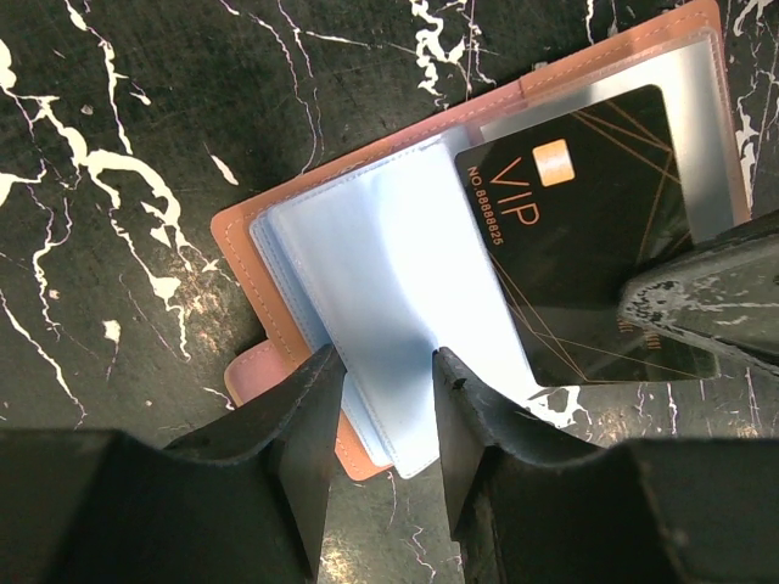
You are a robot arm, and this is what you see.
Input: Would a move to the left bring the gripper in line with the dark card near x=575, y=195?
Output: no
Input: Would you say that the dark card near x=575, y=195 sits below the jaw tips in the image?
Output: No.
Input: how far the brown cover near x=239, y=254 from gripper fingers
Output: 5.4 cm from the fingertips.
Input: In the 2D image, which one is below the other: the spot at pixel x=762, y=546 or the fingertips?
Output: In the 2D image, the spot at pixel x=762, y=546 is below the fingertips.
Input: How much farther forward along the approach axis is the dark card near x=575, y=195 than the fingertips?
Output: Approx. 2.3 cm.
